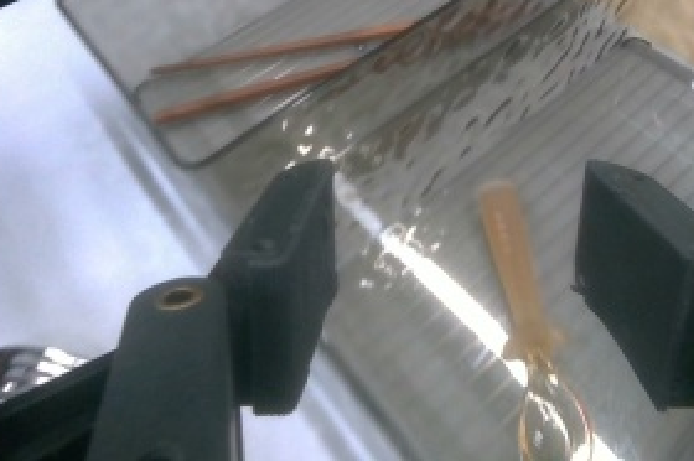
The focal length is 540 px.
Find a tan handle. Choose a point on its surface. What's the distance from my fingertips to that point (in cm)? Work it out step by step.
Where the fingertips would meet: at (450, 195), depth ≈ 11.2 cm
Tan handle: at (534, 340), depth ≈ 23.3 cm
Forward = object depth − fingertip depth = 23.3 − 11.2 = 12.1 cm
Right of the fingertips ≈ 4.6 cm
Down from the fingertips ≈ 7.0 cm
Distance = √(forward² + right² + down²) = √(12.1² + 4.6² + 7.0²) = 14.7 cm
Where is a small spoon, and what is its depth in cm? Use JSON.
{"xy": [553, 422], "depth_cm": 21.6}
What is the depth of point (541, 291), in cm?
24.5
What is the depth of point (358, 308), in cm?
24.7
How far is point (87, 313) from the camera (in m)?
0.256
